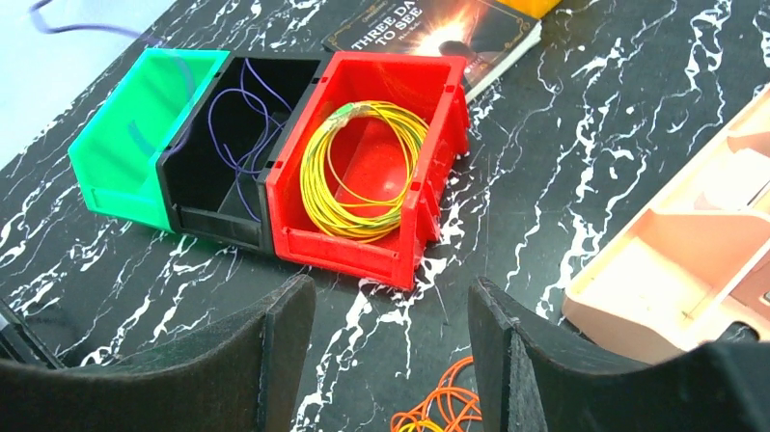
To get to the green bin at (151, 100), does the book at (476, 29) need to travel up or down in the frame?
Down
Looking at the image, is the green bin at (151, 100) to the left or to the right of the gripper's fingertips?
Left
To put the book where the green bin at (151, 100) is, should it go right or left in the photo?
Left
